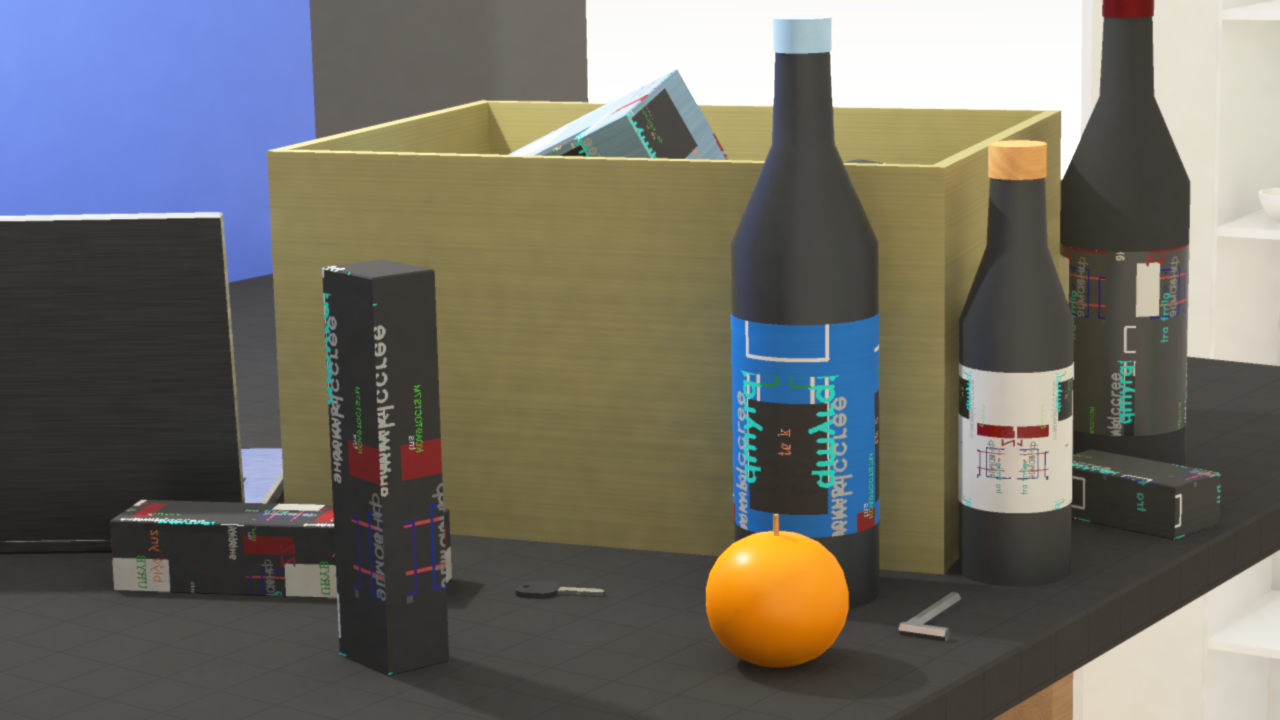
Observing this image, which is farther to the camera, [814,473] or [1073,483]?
[1073,483]

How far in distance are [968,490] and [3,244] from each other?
0.540 m

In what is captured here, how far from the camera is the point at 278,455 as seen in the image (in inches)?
63.95

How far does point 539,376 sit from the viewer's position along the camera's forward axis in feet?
4.702

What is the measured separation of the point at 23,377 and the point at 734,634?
459 mm

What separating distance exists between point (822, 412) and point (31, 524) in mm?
469

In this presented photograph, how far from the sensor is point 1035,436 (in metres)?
1.329

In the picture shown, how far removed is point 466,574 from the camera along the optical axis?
4.559 ft

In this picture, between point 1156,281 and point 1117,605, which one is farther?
point 1156,281

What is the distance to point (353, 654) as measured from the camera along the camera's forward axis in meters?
1.242

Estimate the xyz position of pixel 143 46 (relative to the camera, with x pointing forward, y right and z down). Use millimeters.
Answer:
(2255, -440, -278)

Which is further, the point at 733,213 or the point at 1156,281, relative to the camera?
the point at 1156,281

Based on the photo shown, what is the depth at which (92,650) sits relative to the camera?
4.165 ft

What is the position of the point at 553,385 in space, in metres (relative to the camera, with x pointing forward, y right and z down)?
(1.431, -0.049, 0.014)

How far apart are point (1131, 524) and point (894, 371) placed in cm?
18.9

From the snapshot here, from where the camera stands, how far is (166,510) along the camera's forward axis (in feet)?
4.533

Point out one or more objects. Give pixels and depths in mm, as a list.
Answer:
- hex key (928,616): 1281 mm

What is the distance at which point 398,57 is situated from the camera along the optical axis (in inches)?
129.38
